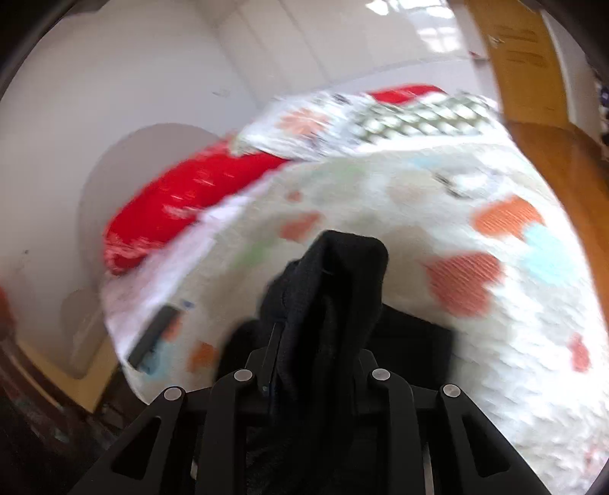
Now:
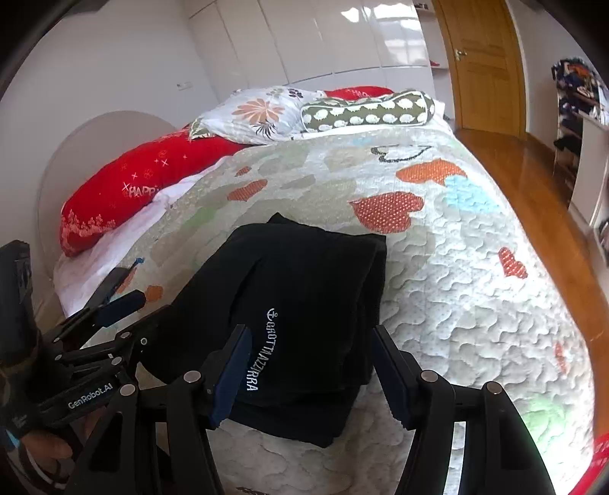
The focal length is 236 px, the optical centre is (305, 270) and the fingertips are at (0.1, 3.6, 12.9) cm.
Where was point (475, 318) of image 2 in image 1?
[534, 434]
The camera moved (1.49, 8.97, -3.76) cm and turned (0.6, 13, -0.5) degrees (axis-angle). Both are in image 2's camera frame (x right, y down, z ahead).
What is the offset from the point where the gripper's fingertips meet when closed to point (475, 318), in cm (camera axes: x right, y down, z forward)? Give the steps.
Match in image 1: (534, 434)
Lens distortion: too large to triangulate
Estimated depth ≈ 15.2 cm
Right of the camera ≈ 13.7 cm
Down from the camera ≈ 3.9 cm
Offset = (right, down, depth) − fingertips = (13.7, 3.9, 15.2) − (0.1, 3.6, 12.9) = (13.6, 0.3, 2.3) cm
Between the fingers? no
